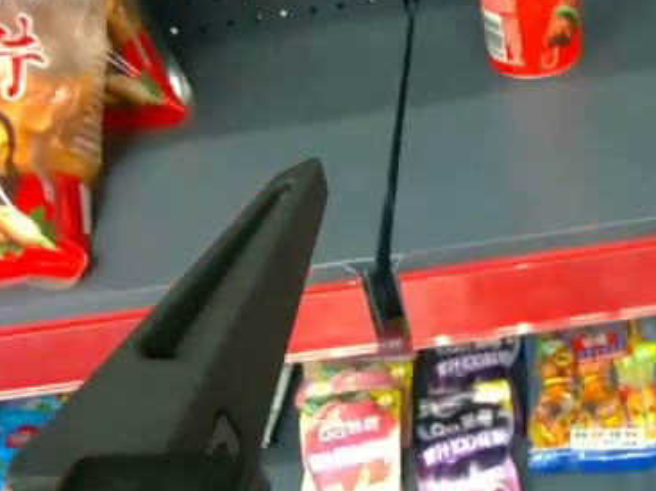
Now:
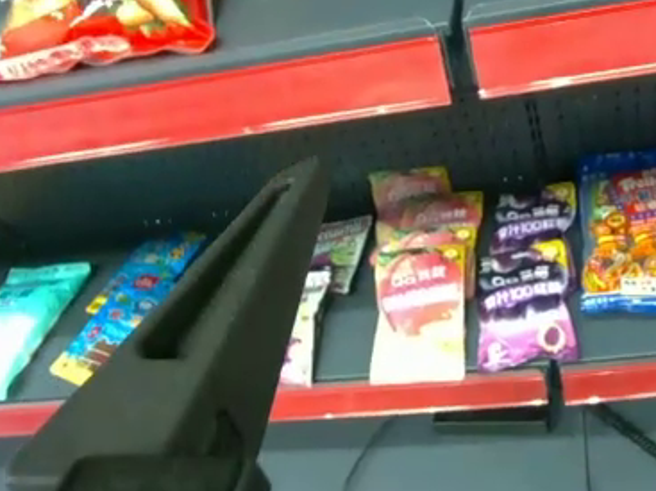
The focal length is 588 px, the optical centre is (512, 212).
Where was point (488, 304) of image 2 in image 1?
[428, 459]
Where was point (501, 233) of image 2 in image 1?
[440, 368]
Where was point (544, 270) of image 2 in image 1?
[487, 415]
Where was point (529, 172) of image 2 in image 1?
hidden
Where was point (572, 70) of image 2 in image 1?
[517, 317]
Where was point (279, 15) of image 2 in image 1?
[173, 225]
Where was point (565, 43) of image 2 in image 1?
[512, 293]
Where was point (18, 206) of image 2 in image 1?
out of view
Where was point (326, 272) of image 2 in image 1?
hidden
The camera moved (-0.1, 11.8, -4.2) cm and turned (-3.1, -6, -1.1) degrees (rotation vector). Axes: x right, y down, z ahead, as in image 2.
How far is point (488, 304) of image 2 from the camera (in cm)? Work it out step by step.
Match in image 1: (428, 459)
Lens distortion: small
With the camera's turn undone = (428, 459) rotated by (3.1, 6, 1.1) degrees = (487, 419)
Parallax in y = 419 - 304 = 115 px
Pixels from centre = 419 - 212 = 207 px
Depth = (focal length · move down - pixels from centre · move ahead) / parallax = (588 · 11.8 - 207 · (-4.2)) / 115 = (6938.4 - (-869.4)) / 115 = 7807.8 / 115 = 67.9 cm
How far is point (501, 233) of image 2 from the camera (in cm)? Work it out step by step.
Match in image 1: (440, 368)
Lens distortion: small
With the camera's turn undone = (440, 368) rotated by (3.1, 6, 1.1) degrees = (500, 333)
Parallax in y = 333 - 233 = 100 px
Pixels from centre = 333 - 212 = 121 px
Depth = (focal length · move down - pixels from centre · move ahead) / parallax = (588 · 11.8 - 121 · (-4.2)) / 100 = (6938.4 - (-508.2)) / 100 = 7446.6 / 100 = 74.5 cm
